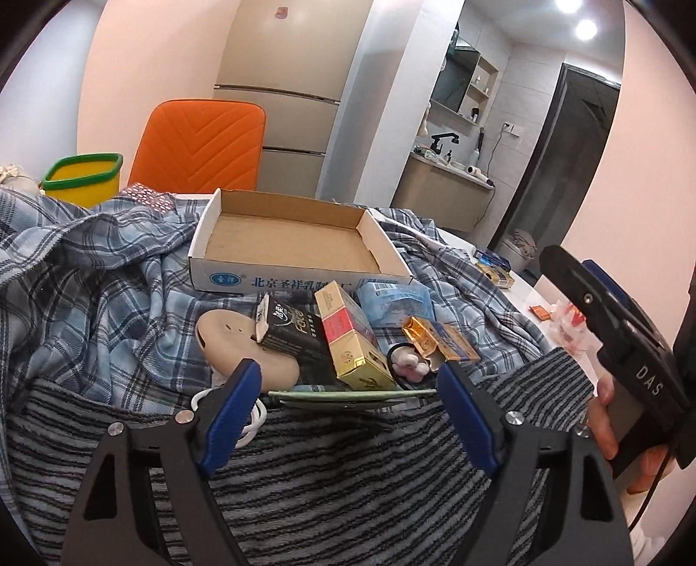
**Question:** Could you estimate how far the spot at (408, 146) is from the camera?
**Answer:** 125.3 cm

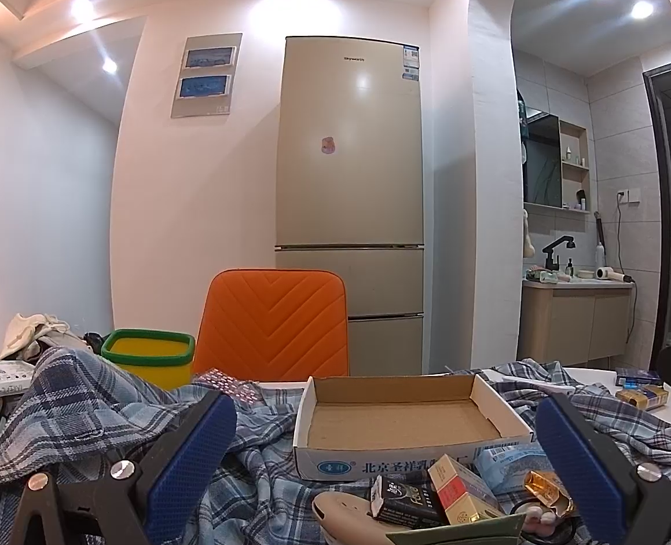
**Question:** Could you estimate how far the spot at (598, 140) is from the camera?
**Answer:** 182.1 cm

